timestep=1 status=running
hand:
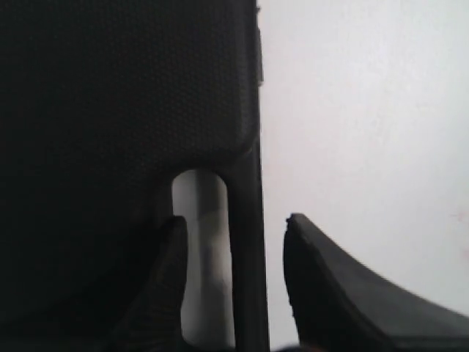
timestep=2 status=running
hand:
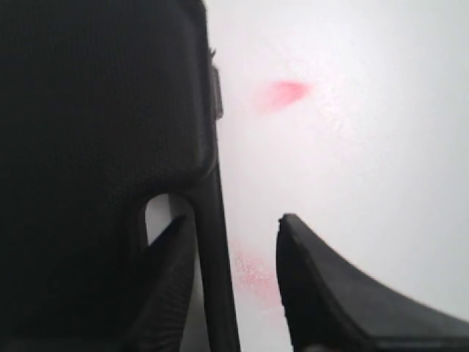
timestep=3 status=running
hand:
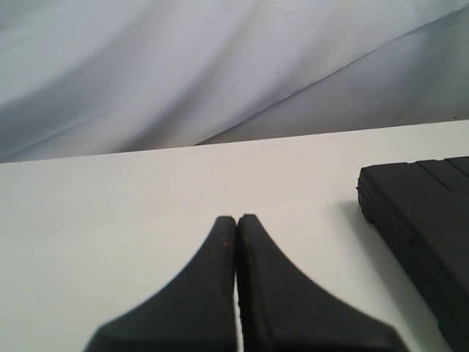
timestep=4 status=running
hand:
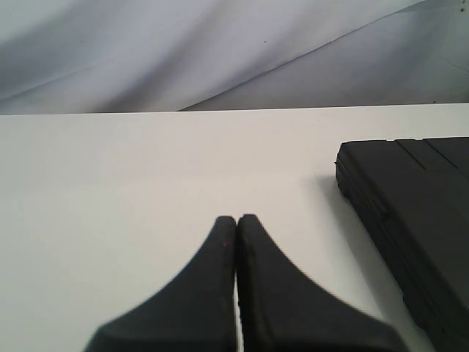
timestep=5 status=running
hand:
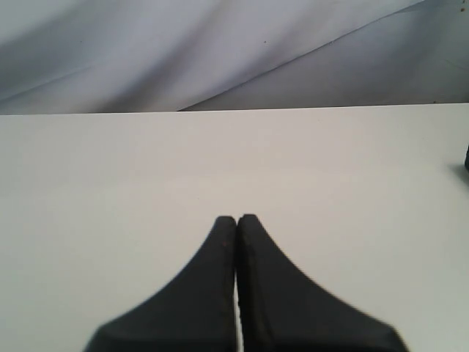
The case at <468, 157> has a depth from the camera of 48.5 cm.
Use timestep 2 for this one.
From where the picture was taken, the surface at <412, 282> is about 20.7 cm away.
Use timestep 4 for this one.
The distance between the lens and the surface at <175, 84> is 95.1 cm.
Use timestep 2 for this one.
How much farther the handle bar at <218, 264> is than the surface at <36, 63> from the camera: 2.5 cm.
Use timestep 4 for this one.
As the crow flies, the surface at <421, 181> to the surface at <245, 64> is 64.5 cm.
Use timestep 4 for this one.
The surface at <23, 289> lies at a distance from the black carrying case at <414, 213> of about 36.9 cm.
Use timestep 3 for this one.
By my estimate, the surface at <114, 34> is 86.4 cm from the camera.
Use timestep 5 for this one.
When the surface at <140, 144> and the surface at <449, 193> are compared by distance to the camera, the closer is the surface at <449, 193>.
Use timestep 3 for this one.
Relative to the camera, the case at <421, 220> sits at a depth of 35.3 cm.
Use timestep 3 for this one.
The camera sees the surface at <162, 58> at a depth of 89.8 cm.
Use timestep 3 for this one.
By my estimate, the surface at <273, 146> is 67.7 cm from the camera.
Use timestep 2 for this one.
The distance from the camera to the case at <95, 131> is 13.3 cm.
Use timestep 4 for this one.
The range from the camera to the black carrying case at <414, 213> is 33.8 cm.
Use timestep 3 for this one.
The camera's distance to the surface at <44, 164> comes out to 68.7 cm.
